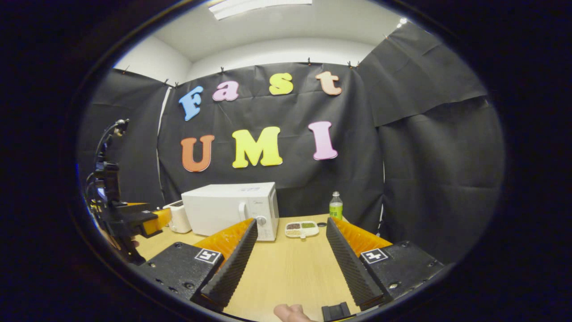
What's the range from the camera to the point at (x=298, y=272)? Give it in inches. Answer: 12.6in
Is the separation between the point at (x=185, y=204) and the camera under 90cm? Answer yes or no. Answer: yes
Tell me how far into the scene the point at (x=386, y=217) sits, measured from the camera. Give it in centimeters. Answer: 80.8cm
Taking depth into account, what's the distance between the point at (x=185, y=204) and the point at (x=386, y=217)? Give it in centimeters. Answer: 127.0cm
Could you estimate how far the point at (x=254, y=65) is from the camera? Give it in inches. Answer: 36.1in
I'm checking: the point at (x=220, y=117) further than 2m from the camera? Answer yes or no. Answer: no
